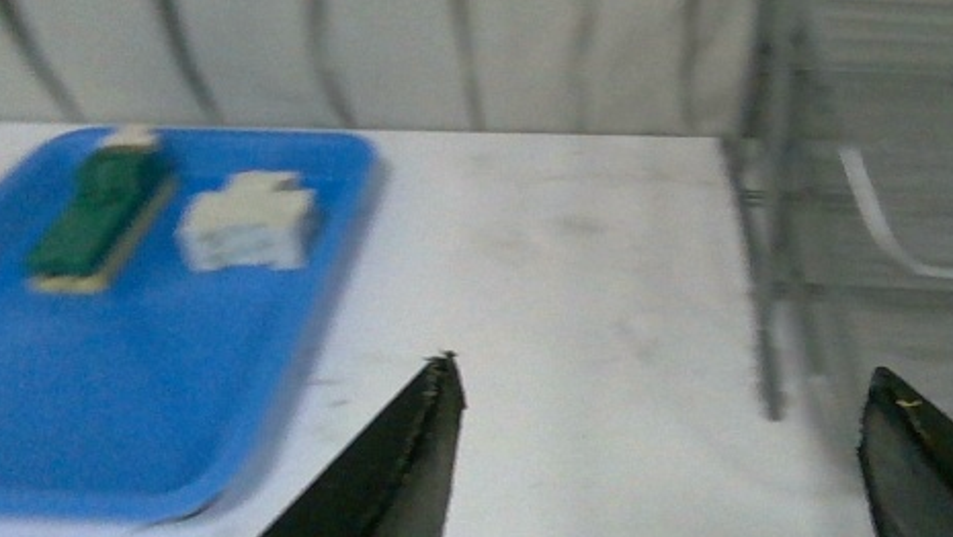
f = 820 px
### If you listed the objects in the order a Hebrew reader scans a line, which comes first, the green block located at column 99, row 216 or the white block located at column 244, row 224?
The white block.

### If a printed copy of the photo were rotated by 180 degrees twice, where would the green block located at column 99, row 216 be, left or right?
Left.

